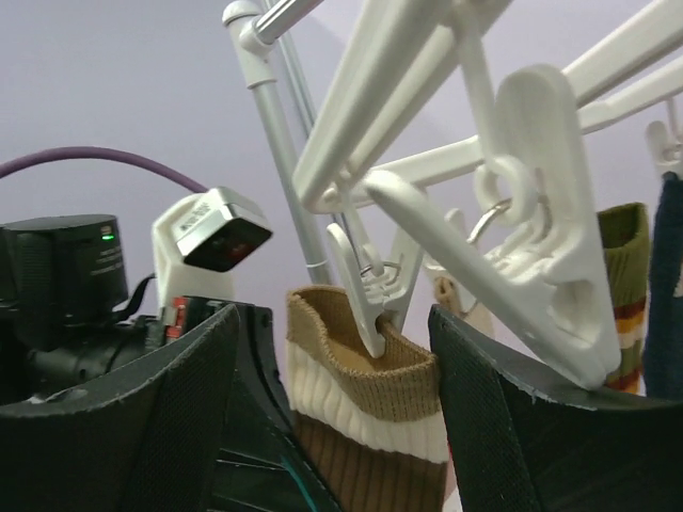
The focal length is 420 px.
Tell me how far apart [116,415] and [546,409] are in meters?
0.067

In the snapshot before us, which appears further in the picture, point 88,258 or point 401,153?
point 401,153

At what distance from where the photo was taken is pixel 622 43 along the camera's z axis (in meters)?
0.122

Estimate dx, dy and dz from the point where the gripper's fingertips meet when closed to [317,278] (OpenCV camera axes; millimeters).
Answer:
(-18, -1, 230)

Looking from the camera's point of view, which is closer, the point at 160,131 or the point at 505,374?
the point at 505,374

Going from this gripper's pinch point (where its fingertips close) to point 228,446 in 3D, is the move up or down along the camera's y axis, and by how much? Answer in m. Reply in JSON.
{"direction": "down", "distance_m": 0.071}

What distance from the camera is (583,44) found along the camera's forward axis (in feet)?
1.599

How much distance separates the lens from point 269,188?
2.927 feet

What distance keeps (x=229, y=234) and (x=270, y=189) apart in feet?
2.273

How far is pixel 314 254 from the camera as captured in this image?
373mm

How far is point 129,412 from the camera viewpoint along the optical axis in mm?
69

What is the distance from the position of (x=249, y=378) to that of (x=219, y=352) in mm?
95

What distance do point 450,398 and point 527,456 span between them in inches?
1.91

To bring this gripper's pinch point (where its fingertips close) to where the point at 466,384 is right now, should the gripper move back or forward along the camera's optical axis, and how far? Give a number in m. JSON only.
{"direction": "back", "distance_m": 0.046}

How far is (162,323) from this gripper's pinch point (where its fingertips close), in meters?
0.102

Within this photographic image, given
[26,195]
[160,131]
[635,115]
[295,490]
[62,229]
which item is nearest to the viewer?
[295,490]

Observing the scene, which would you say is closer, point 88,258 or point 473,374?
point 473,374

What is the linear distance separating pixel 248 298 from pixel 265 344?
65.2cm

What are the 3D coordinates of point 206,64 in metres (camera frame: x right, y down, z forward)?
(-0.263, -0.380, 0.817)

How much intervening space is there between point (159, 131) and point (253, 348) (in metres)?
0.678

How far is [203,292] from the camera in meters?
0.227

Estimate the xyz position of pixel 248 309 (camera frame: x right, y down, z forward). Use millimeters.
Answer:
(-50, 29, 230)

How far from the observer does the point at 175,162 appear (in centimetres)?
78.4

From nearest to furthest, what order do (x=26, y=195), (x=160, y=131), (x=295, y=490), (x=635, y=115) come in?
(x=295, y=490), (x=635, y=115), (x=26, y=195), (x=160, y=131)

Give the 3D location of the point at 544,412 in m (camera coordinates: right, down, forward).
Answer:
(0.032, 0.024, 0.064)

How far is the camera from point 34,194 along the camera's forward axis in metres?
0.664

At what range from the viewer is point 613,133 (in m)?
0.493
